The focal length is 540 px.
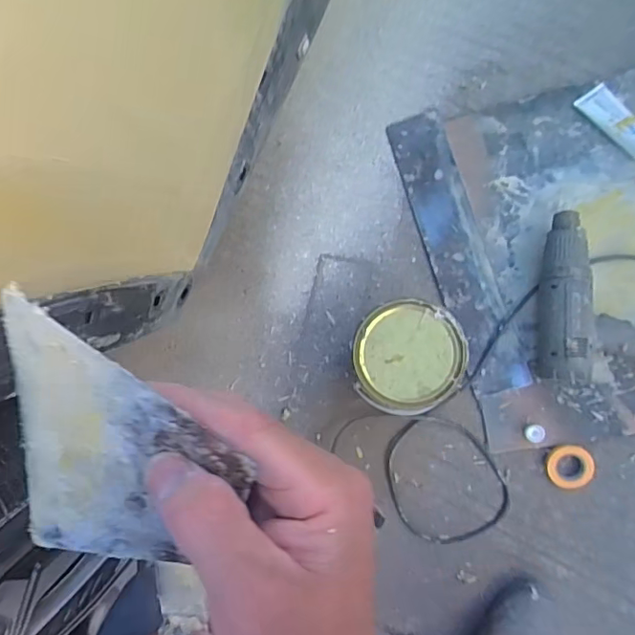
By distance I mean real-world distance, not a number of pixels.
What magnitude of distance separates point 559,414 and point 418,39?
2.126ft

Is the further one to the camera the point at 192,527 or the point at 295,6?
the point at 295,6

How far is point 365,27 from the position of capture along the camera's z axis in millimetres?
941

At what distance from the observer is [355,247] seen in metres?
0.891

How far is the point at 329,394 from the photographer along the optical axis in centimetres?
86.2

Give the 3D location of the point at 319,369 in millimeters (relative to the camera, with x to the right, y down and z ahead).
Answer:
(3, 86, 873)

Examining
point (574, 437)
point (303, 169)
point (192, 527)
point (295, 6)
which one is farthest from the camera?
point (303, 169)

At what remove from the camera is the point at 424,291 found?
34.22 inches

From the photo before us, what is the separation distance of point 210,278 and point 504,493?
581 mm

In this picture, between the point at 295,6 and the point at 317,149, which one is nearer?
the point at 295,6

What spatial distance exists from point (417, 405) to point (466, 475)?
0.227 meters

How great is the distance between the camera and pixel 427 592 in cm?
81.4

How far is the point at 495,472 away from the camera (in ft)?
2.708

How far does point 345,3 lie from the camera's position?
3.101 ft

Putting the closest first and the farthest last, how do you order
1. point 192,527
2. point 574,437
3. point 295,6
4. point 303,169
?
point 192,527, point 295,6, point 574,437, point 303,169

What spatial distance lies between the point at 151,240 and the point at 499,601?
741 mm

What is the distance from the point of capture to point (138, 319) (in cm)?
42.6

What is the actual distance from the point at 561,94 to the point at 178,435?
89.2cm

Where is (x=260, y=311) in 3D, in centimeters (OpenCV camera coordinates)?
(-9.5, -0.9, 89.0)

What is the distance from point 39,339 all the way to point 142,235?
0.206m

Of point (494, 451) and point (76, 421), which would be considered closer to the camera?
point (76, 421)

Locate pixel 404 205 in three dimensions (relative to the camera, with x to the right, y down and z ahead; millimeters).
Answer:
(139, -180, 891)

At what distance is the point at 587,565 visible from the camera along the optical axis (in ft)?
2.668
